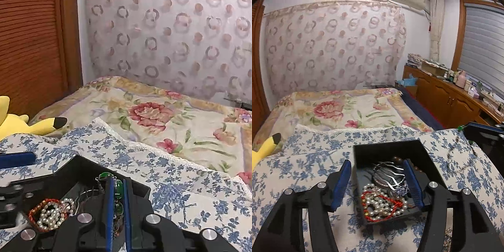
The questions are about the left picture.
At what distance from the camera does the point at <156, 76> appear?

2003 mm.

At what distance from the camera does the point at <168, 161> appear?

712 mm.

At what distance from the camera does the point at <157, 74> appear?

1985 mm.

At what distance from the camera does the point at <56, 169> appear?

325 mm.

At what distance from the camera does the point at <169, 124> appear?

978 mm.

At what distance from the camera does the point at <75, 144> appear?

635 mm.

